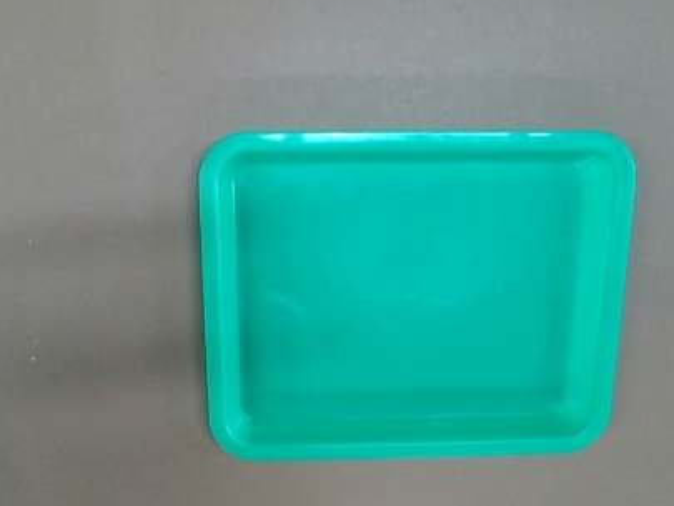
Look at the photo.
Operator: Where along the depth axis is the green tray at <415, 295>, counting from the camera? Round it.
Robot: 21 in
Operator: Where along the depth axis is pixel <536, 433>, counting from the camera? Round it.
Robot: 21 in
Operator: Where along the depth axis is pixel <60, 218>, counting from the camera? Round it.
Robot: 20 in
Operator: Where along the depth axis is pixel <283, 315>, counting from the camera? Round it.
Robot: 21 in
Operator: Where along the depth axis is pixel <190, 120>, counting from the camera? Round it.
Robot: 20 in
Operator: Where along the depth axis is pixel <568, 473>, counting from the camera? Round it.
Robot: 22 in
